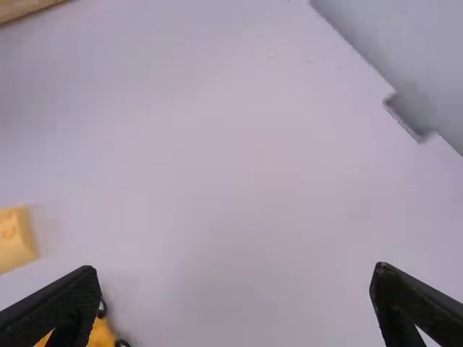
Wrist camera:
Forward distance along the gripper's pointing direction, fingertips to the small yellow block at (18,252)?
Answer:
Approx. 4.2 inches
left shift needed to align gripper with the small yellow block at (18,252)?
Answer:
Yes
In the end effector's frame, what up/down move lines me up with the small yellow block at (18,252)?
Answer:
Down by 3.2 inches
